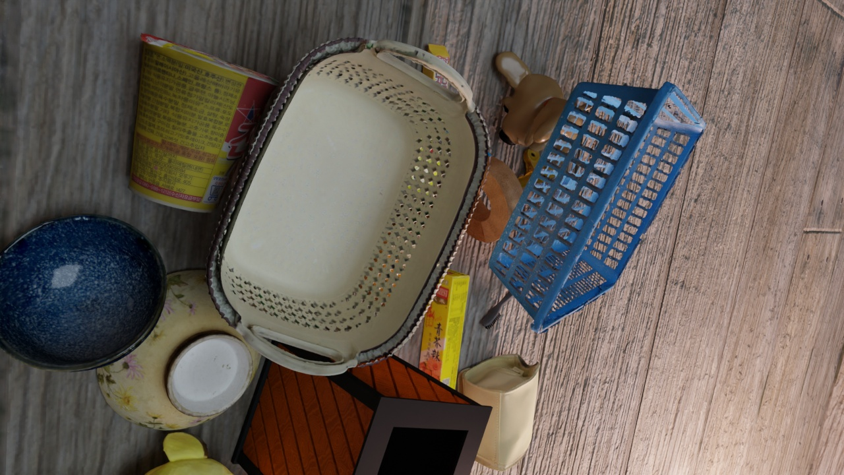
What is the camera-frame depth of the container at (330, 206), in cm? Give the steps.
Edge pixels: (417, 48), (279, 365)
Physical size across the line of sight ≈ 28.8 cm
Size in the image = √((417 − 279)² + (365 − 48)²) = 346 px
Focal length ≈ 610 px
Distance = focal length × physical size / size in the image = 610 × 28.8 / 346 = 50.8 cm
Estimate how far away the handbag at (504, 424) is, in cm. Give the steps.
Edge pixels: (498, 355), (498, 470)
Physical size across the line of sight ≈ 15.2 cm
Size in the image = 470 − 355 = 115 px
Distance = focal length × physical size / size in the image = 610 × 15.2 / 115 = 80.6 cm
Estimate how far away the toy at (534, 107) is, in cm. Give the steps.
Edge pixels: (512, 52), (513, 145)
Physical size across the line of sight ≈ 10.8 cm
Size in the image = √((513 − 512)² + (145 − 52)²) = 93 px
Distance = focal length × physical size / size in the image = 610 × 10.8 / 93 = 70.8 cm
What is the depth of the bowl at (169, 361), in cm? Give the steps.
Edge pixels: (204, 271), (106, 403)
Physical size across the line of sight ≈ 13.8 cm
Size in the image = √((204 − 106)² + (403 − 271)²) = 164 px
Distance = focal length × physical size / size in the image = 610 × 13.8 / 164 = 51.3 cm
